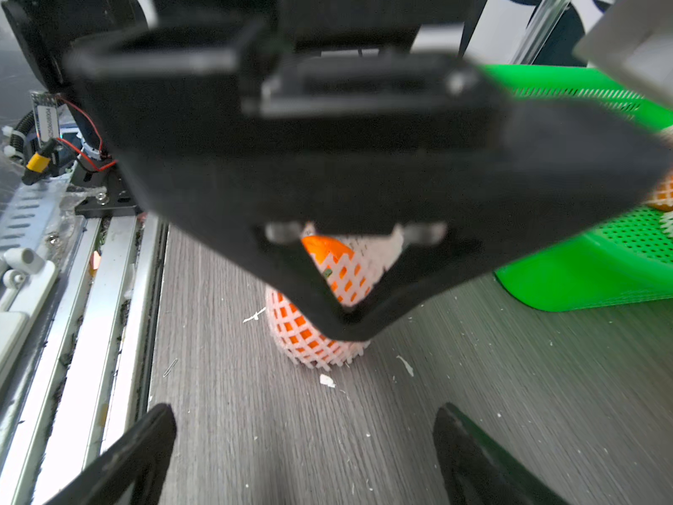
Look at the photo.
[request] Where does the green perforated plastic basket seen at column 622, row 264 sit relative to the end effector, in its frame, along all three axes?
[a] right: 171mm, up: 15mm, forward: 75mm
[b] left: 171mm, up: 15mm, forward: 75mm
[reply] a
